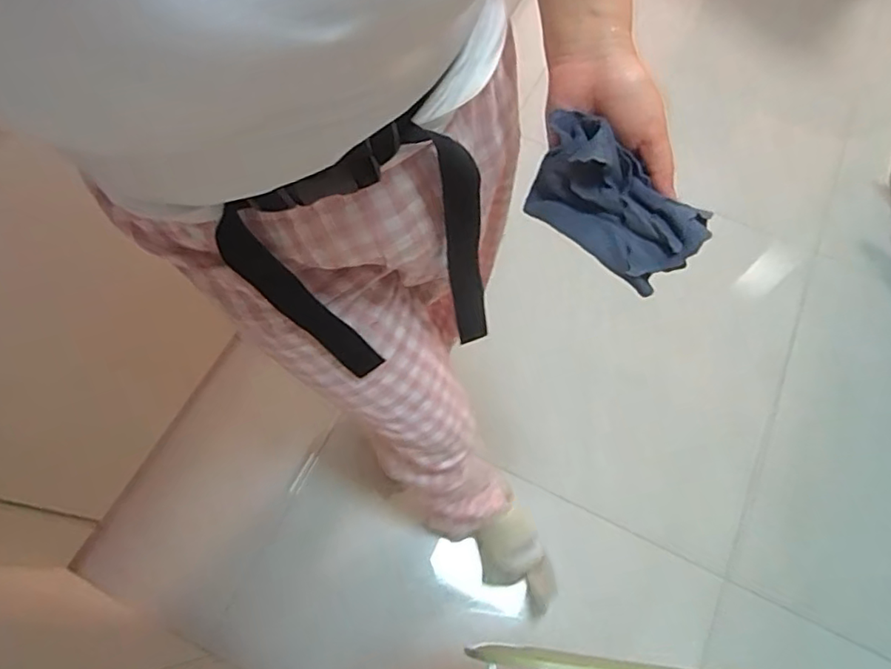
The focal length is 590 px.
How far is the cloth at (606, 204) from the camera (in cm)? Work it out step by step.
Opposite edges: (547, 117), (699, 250)
True span ~ 13.5 cm
Span in pixels = sqrt((699 - 547)**2 + (250 - 117)**2) = 202 px
Depth = focal length * true span / span in pixels = 590 * 13.5 / 202 = 39.4 cm
